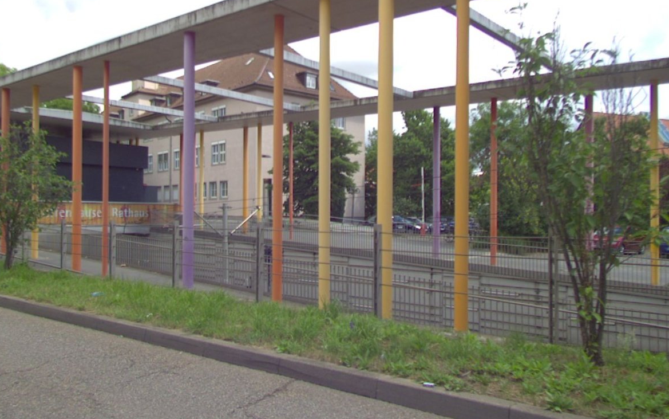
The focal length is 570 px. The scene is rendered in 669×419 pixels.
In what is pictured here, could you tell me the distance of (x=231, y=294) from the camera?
15.6m

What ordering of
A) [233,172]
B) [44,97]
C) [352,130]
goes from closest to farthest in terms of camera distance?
1. [44,97]
2. [233,172]
3. [352,130]

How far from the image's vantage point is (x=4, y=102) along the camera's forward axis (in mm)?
21055

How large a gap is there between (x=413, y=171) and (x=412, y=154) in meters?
1.95

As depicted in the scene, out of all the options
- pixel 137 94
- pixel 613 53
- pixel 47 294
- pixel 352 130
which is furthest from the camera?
pixel 137 94

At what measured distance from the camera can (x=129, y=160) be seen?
34.7m

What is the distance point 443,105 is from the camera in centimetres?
2336

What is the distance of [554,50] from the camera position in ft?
15.3

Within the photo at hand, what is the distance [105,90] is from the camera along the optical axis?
2050cm

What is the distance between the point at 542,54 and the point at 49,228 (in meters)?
10.8

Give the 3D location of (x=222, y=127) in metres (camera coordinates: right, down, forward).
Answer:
(-6.03, -4.28, 30.30)

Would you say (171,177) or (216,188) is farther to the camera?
(171,177)

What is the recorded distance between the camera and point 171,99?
61885mm

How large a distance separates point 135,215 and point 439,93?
19.6 meters

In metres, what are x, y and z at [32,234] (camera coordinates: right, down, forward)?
(-5.86, 0.47, 10.57)

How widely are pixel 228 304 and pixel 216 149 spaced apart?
1622 inches

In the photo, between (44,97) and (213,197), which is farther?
(213,197)

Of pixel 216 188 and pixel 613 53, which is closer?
pixel 613 53

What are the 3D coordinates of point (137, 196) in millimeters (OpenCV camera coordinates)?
(-12658, -810, 35512)

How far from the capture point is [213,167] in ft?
178

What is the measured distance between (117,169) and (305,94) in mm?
23072

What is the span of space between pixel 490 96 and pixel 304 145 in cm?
2038

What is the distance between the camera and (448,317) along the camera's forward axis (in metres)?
21.6
